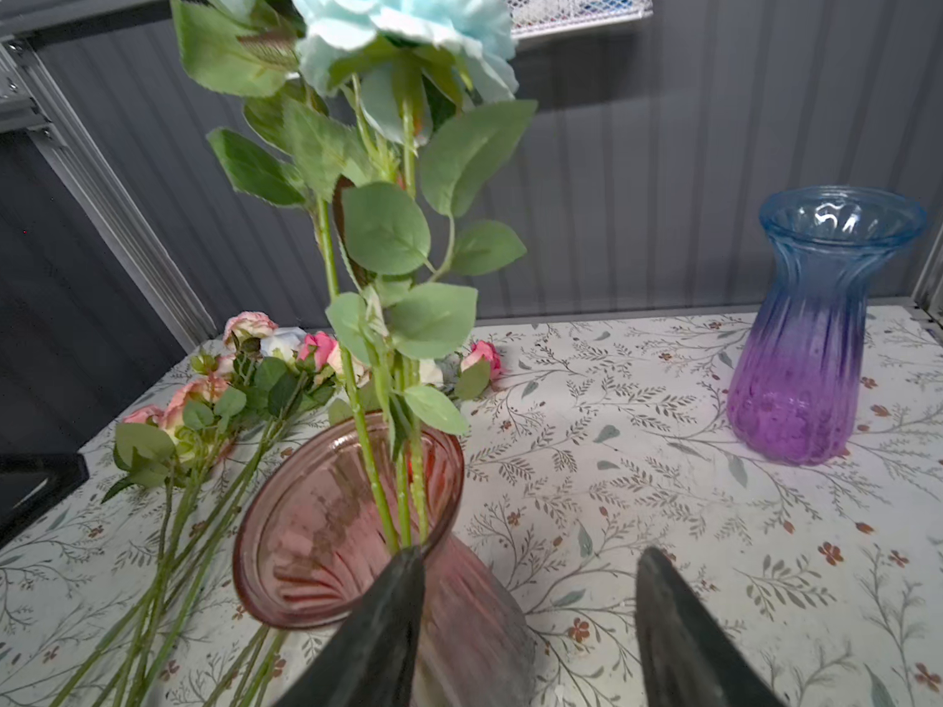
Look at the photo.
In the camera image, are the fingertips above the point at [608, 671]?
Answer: Yep
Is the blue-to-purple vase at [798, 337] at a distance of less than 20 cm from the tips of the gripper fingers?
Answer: Nope
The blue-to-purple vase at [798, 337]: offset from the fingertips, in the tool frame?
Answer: 22.2 cm to the right, then 6.9 cm down, then 23.8 cm forward
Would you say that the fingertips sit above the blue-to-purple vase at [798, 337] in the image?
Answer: Nope
